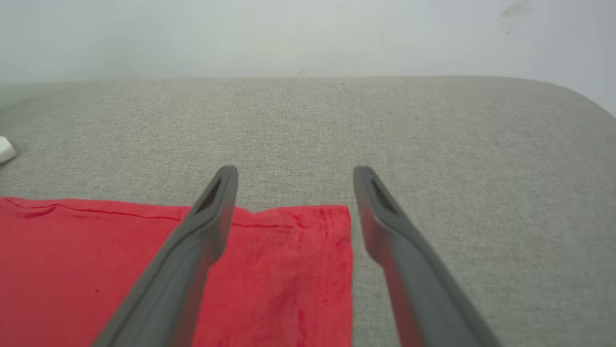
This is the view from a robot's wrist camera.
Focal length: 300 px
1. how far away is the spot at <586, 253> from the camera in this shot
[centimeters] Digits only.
17.8
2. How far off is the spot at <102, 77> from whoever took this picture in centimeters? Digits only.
55.8
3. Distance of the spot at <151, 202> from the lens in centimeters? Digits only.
20.2
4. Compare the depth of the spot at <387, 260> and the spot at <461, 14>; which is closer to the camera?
spot at <387, 260>
